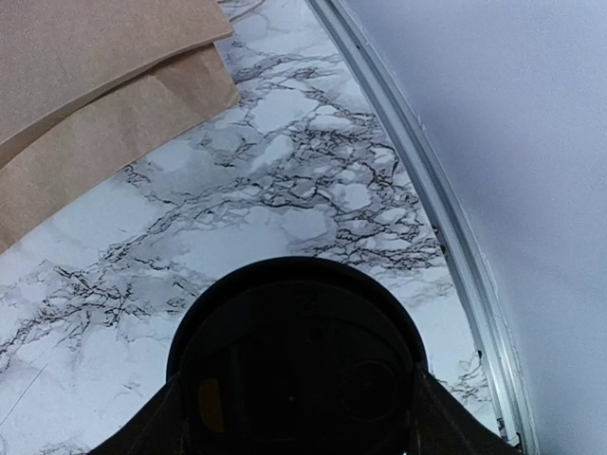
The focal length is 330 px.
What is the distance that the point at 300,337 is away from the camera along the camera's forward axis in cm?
8.9

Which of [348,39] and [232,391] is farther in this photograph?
[348,39]

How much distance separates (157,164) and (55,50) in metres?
0.124

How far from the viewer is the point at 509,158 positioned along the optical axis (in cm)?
21.0

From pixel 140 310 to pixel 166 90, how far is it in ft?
0.548

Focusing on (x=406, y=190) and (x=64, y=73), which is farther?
(x=406, y=190)

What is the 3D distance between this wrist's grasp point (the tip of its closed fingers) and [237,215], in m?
0.162

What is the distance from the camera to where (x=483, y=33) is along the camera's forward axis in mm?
190

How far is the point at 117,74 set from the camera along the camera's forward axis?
0.529 ft

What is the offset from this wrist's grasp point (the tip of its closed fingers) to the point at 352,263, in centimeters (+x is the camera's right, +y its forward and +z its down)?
(3.9, 13.7, -2.4)

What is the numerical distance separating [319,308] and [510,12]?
9.00 inches

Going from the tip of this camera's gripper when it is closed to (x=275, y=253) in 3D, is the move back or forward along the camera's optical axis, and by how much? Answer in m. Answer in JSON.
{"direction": "forward", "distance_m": 0.137}

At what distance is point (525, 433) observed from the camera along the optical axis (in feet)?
0.672

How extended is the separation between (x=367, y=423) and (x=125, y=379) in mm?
196

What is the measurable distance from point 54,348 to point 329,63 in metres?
0.349

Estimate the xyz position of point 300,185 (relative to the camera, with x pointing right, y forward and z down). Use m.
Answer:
(0.003, 0.247, -0.030)

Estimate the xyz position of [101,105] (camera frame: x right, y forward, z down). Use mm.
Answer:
(-148, 209, -91)

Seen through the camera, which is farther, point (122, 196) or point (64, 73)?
point (122, 196)

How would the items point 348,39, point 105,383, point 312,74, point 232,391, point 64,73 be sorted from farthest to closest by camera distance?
point 348,39 > point 312,74 > point 105,383 > point 64,73 > point 232,391

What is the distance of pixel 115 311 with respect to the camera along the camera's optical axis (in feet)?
0.698

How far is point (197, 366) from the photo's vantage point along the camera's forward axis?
0.086 metres

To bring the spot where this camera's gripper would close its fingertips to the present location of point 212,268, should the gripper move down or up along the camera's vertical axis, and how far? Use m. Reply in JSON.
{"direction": "up", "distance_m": 0.021}

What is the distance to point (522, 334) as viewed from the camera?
0.224 meters

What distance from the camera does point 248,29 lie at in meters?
0.297

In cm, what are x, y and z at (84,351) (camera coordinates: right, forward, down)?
(-16.1, 20.2, 9.7)

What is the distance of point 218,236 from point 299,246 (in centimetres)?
5.9

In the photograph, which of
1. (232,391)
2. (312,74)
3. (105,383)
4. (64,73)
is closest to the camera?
(232,391)
